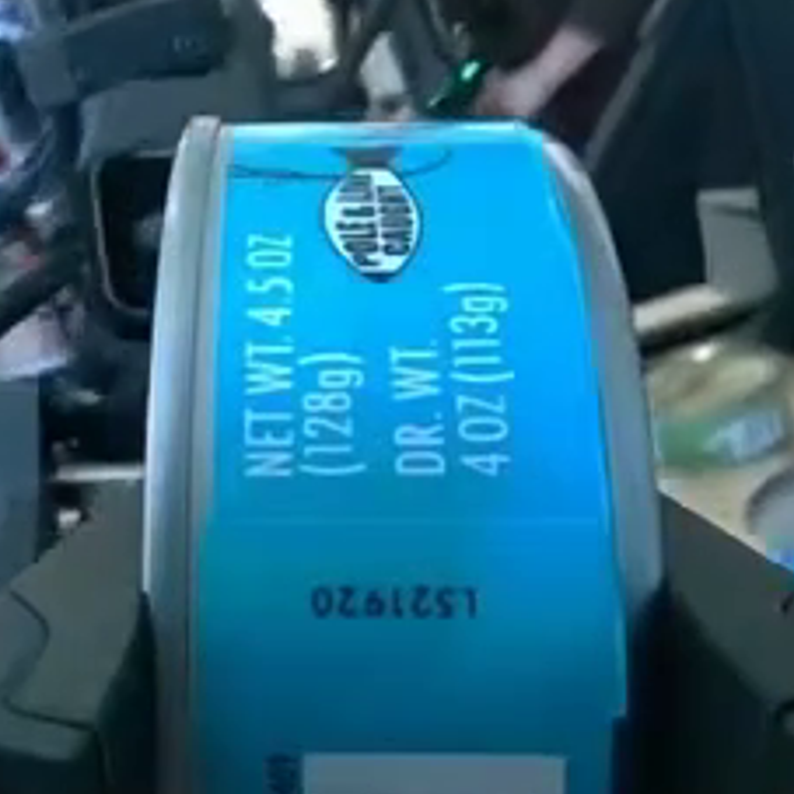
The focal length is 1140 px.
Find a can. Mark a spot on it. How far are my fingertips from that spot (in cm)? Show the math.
Where the fingertips would meet: at (374, 506), depth ≈ 11.0 cm
Can: at (397, 491), depth ≈ 7.5 cm
Ahead = object depth − fingertip depth = 7.5 − 11.0 = -3.5 cm
Right of the fingertips ≈ -0.2 cm
Down from the fingertips ≈ -0.7 cm
Total distance = √(ahead² + right² + down²) = √((-3.5)² + (-0.2)² + (-0.7)²) = 3.6 cm
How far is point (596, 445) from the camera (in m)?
0.077
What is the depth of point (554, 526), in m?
0.074
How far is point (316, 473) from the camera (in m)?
0.076
